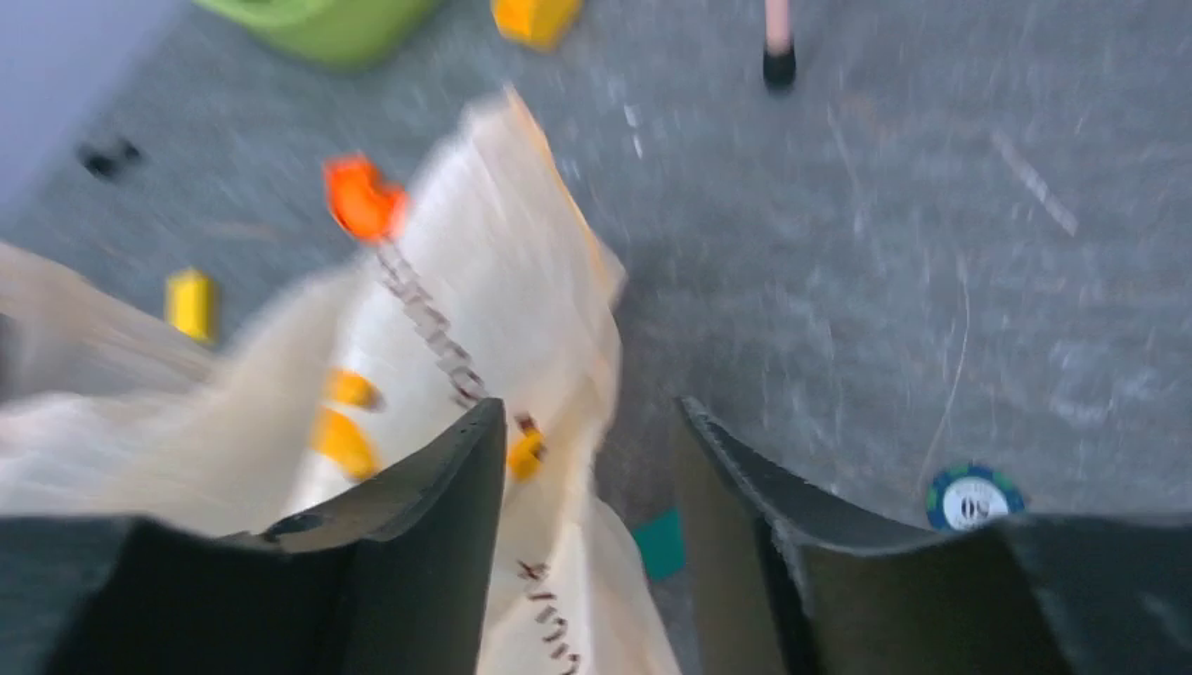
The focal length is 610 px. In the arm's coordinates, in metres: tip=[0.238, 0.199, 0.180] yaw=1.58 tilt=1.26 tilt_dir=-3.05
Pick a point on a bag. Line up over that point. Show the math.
Bag: at (449, 312)
Where the gripper would land: (680, 494)
Error right in the image ≈ -0.054 m
Error up in the image ≈ 0.041 m
Image right, in the arm's axes = (cos(yaw), sin(yaw)) = (cos(1.58), sin(1.58)) = (-0.009, 1.000)
Image up, in the arm's axes = (-sin(yaw), cos(yaw)) = (-1.000, -0.009)
Move = error right · image right + error up · image up = -0.054 · (-0.009, 1.000) + 0.041 · (-1.000, -0.009) = (-0.041, -0.054) m
New position = tip + move = (0.238, 0.199) + (-0.041, -0.054) = (0.197, 0.145) m
Length of the move = √((-0.041)² + (-0.054)²) = 0.068 m
Lined up already (within 0.02 m)? 0.068 ≥ 0.02, so no
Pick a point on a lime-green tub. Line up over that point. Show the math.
Lime-green tub: at (340, 34)
Where the gripper would land: (680, 494)
Error right in the image ≈ -0.225 m
Error up in the image ≈ 0.327 m
Image right, in the arm's axes = (cos(yaw), sin(yaw)) = (cos(1.58), sin(1.58)) = (-0.009, 1.000)
Image up, in the arm's axes = (-sin(yaw), cos(yaw)) = (-1.000, -0.009)
Move = error right · image right + error up · image up = -0.225 · (-0.009, 1.000) + 0.327 · (-1.000, -0.009) = (-0.325, -0.228) m
New position = tip + move = (0.238, 0.199) + (-0.325, -0.228) = (-0.087, -0.029) m
Length of the move = √((-0.325)² + (-0.228)²) = 0.397 m
Lined up already (within 0.02 m)? 0.397 ≥ 0.02, so no
